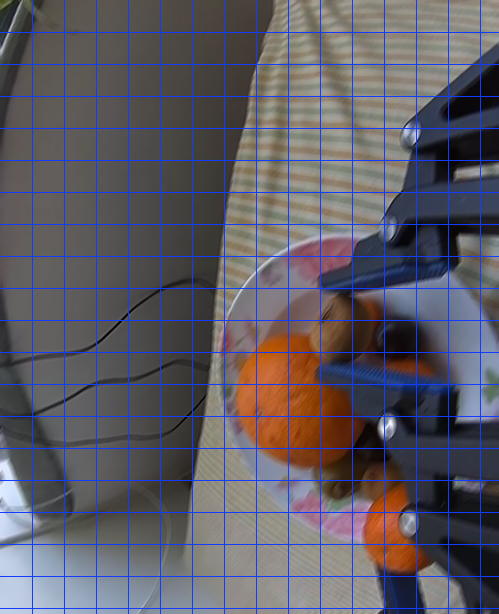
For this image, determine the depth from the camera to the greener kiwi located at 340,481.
~14.9 centimetres
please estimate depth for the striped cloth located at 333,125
~16.6 centimetres
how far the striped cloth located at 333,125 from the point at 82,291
~29.4 centimetres
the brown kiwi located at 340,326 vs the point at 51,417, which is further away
the point at 51,417
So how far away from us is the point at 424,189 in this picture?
~6.3 centimetres
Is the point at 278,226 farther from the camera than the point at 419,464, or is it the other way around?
the point at 278,226
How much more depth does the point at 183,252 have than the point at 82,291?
~9.0 centimetres
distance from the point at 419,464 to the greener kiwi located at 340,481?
~10.6 centimetres
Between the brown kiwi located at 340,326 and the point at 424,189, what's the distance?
~6.2 centimetres
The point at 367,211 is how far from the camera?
~16.3 centimetres
